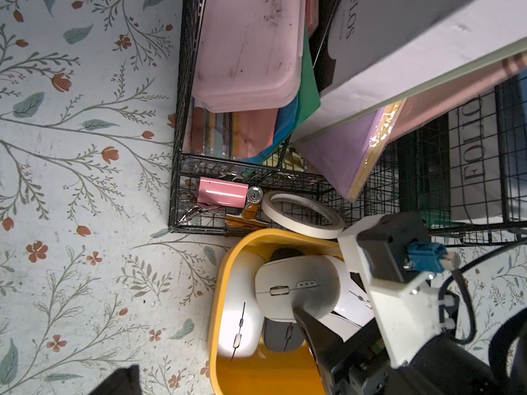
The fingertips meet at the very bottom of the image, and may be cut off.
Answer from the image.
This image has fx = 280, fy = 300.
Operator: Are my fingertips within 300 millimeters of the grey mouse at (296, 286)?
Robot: Yes
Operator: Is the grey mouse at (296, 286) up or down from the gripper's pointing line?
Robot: Down
